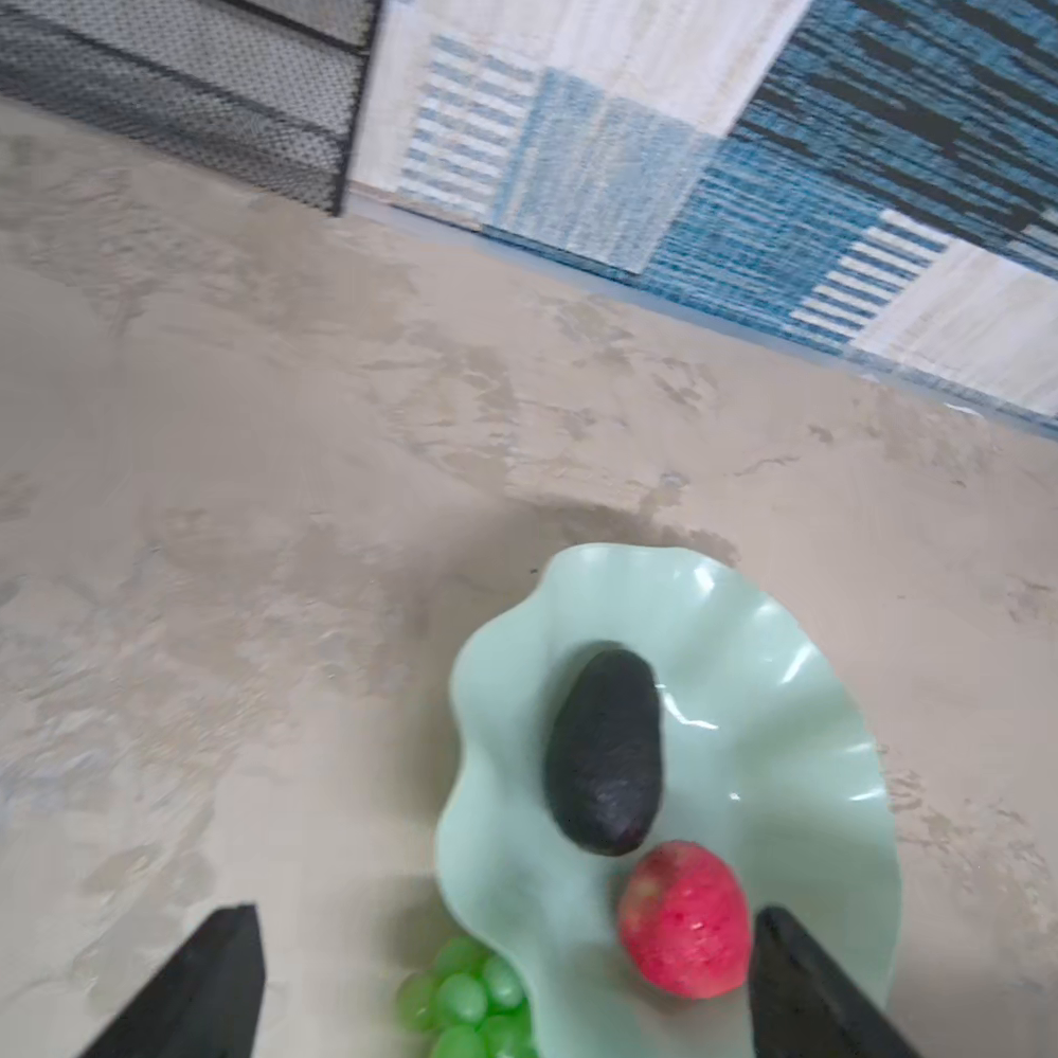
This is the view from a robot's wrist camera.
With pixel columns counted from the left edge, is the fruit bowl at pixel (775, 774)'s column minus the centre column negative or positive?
positive

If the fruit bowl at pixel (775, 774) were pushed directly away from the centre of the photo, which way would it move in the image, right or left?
right

